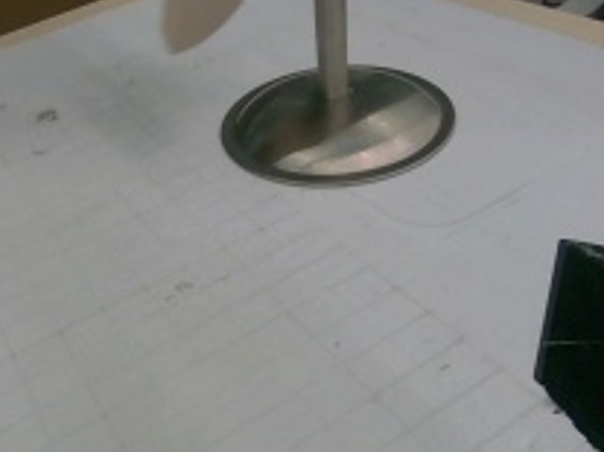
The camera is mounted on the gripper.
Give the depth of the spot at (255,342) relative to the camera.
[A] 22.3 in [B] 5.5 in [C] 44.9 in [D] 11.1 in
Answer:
D
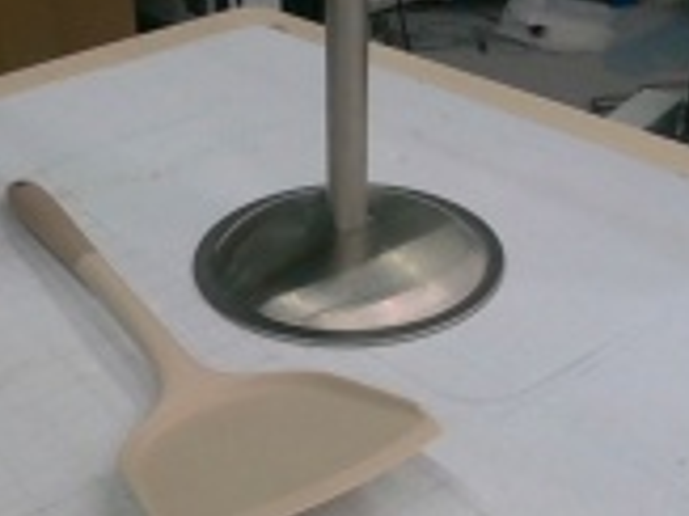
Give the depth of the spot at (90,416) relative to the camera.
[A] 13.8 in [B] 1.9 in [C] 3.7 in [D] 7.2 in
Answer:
A
